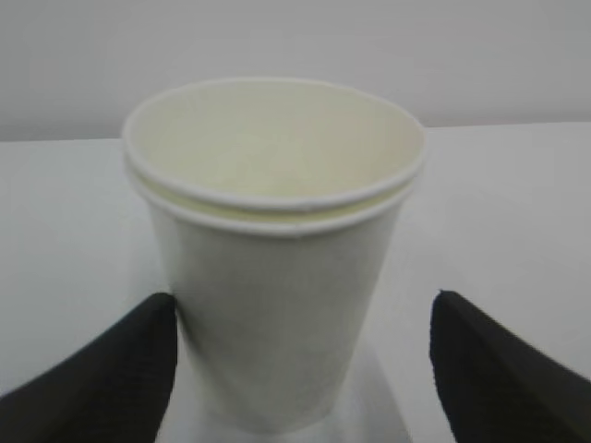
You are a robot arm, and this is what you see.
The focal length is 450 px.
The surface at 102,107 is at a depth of 12 inches.
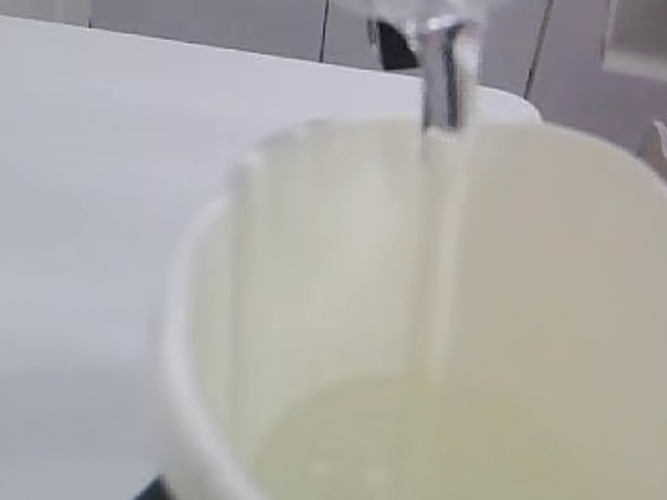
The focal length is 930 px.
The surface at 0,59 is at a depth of 19 inches.
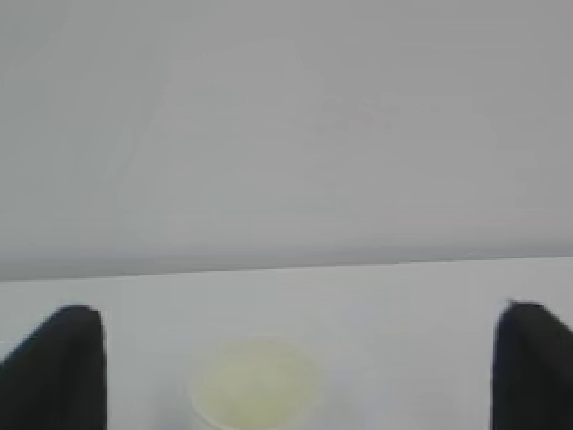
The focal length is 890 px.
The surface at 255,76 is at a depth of 24 inches.
